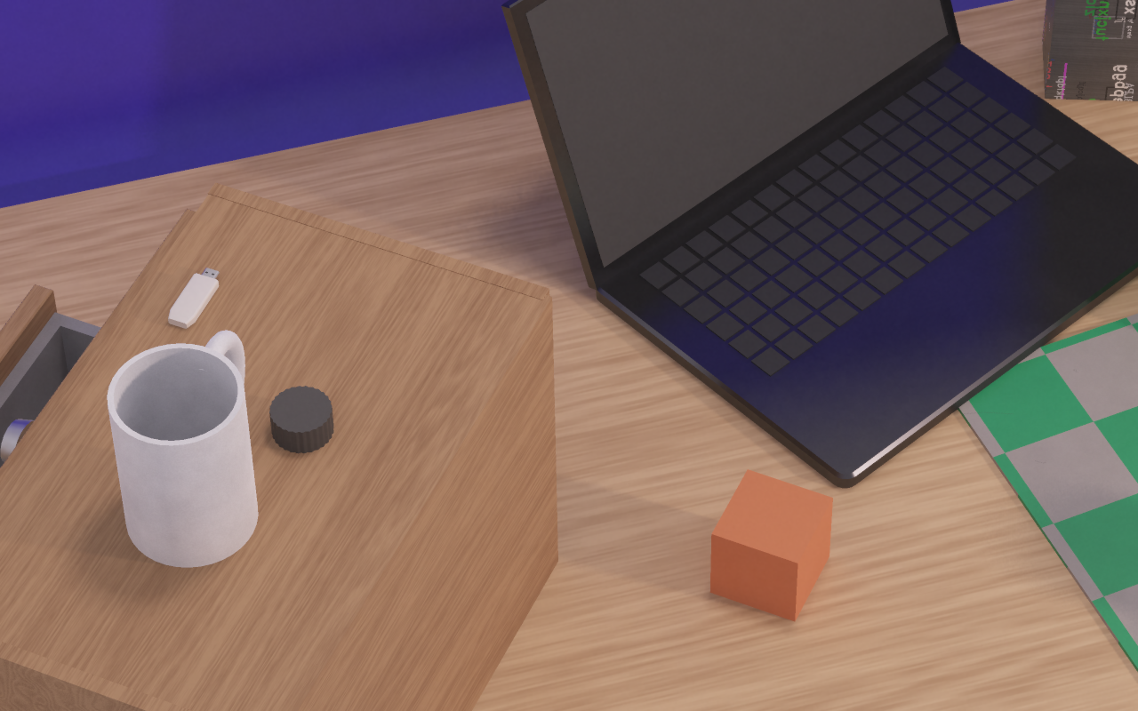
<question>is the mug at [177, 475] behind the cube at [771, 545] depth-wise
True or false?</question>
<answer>false</answer>
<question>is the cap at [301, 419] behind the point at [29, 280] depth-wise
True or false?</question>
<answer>false</answer>
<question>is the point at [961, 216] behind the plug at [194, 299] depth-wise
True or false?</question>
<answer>true</answer>
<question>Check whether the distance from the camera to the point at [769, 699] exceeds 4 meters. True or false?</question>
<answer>false</answer>
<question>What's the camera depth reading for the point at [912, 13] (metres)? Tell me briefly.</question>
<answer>From where the picture was taken, the point at [912, 13] is about 2.36 meters away.</answer>
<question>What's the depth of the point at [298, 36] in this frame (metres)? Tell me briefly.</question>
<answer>The camera sees the point at [298, 36] at a depth of 2.34 meters.</answer>
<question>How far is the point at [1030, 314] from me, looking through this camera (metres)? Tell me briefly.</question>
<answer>The point at [1030, 314] sits 2.23 meters from the camera.</answer>
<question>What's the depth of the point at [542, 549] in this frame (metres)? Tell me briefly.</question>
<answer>The point at [542, 549] is at a depth of 2.09 meters.</answer>
